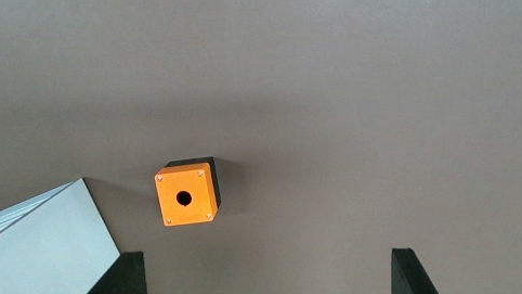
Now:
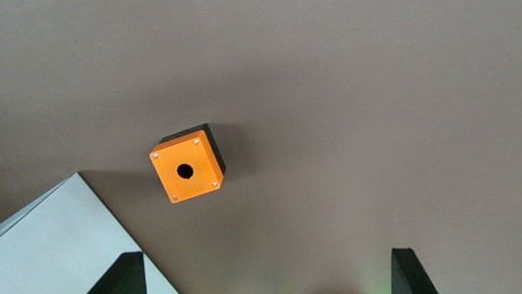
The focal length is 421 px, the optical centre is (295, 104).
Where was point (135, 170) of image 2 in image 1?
[137, 188]
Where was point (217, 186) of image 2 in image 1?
[210, 218]
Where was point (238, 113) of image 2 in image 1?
[244, 153]
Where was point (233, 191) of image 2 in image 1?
[223, 226]
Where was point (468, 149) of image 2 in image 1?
[451, 229]
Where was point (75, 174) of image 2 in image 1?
[79, 179]
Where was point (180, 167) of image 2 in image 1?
[180, 193]
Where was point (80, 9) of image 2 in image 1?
[123, 31]
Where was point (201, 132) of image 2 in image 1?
[207, 165]
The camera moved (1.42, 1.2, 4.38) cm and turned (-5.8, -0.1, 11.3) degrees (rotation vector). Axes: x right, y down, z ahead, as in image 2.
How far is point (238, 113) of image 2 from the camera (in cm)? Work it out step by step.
Same point in image 1: (244, 153)
Lens distortion: small
With the camera's turn undone = (244, 153) rotated by (5.8, 0.1, -11.3) degrees = (251, 119)
Parallax in x = 251 - 238 = 13 px
Pixels from centre = 251 - 295 = -44 px
Depth = (focal length * move right - pixels from centre * move ahead) / parallax = (421 * 1.42 - (-44) * 4.38) / 13 = (597.82 - (-192.72)) / 13 = 790.54 / 13 = 60.8 cm
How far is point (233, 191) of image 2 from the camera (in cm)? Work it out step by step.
Same point in image 1: (223, 226)
Lens distortion: small
With the camera's turn undone = (223, 226) rotated by (5.8, 0.1, -11.3) degrees = (246, 192)
Parallax in x = 246 - 233 = 13 px
Pixels from centre = 246 - 295 = -49 px
Depth = (focal length * move right - pixels from centre * move ahead) / parallax = (421 * 1.42 - (-49) * 4.38) / 13 = (597.82 - (-214.62)) / 13 = 812.44 / 13 = 62.5 cm
